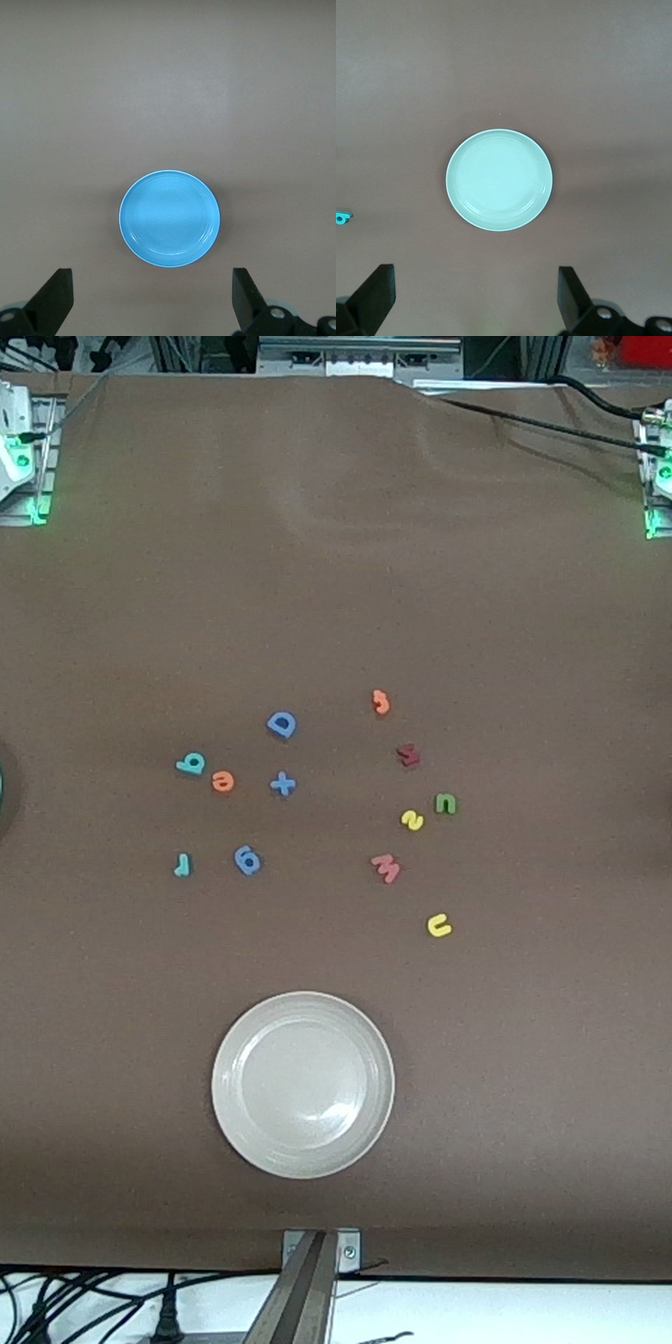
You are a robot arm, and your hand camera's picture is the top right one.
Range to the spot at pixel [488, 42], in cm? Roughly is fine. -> It's about 48 cm away.
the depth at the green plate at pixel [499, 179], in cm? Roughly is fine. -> 54 cm, roughly.
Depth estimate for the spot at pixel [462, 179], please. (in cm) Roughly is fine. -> 53 cm or so.
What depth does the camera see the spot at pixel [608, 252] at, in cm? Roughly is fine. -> Its depth is about 59 cm.
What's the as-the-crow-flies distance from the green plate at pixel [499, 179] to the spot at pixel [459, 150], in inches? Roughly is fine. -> Around 4 in, point to point.
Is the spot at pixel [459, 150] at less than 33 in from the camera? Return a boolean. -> True
